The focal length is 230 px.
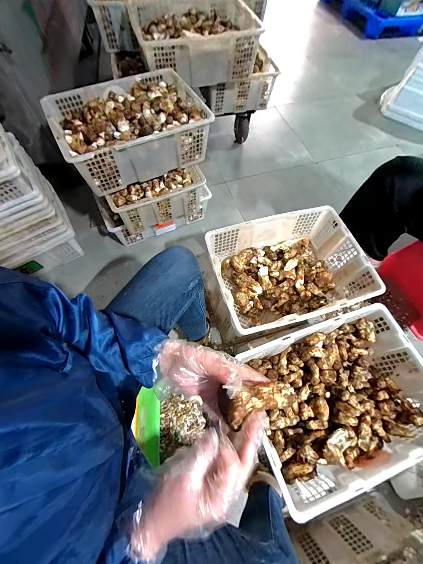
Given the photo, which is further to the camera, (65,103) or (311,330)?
(65,103)

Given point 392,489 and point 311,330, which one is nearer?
point 311,330

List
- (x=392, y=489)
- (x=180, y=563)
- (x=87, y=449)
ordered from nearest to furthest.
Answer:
(x=87, y=449), (x=180, y=563), (x=392, y=489)

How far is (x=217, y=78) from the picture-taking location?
36.43 inches

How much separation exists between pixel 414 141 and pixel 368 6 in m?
1.209

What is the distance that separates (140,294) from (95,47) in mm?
1684

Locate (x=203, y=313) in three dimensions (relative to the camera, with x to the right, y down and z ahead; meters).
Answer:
(-0.023, 0.093, 0.690)

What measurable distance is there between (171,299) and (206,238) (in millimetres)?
289

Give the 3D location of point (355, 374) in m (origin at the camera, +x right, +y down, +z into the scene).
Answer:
(0.431, 0.275, 0.696)

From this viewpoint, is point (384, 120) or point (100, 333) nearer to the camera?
point (100, 333)

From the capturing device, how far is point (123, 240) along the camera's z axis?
105.1cm

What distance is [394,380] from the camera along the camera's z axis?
2.205 feet

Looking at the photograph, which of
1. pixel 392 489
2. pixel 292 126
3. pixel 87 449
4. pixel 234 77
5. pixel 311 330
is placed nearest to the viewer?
pixel 87 449

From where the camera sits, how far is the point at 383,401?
636 mm

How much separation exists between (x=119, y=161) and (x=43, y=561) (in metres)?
0.831

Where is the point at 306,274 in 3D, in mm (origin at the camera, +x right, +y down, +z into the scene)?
(341, -26, 837)

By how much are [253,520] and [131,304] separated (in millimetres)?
511

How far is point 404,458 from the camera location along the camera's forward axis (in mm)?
523

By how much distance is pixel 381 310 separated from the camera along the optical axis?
668mm

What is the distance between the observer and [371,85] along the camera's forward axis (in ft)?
5.281

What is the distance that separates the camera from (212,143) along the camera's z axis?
1341 millimetres

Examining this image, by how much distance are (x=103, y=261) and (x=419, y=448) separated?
47.74 inches

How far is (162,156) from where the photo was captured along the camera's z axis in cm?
77.2
